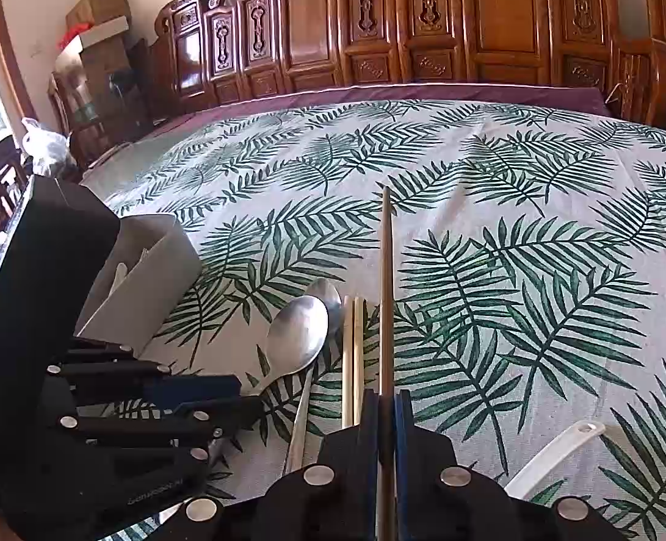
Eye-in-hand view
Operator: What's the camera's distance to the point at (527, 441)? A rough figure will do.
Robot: Roughly 15 cm.
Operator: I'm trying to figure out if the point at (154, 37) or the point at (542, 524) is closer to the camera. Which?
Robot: The point at (542, 524).
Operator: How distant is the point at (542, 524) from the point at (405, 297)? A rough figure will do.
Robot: Roughly 19 cm.
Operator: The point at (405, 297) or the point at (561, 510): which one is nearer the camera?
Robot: The point at (561, 510).
